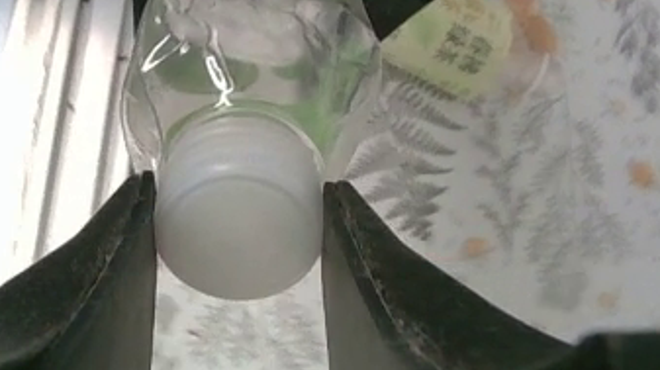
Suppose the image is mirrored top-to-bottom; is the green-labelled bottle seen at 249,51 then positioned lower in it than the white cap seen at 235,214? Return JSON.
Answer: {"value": "yes"}
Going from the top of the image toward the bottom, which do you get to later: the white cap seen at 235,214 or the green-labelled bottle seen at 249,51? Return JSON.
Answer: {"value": "the white cap"}
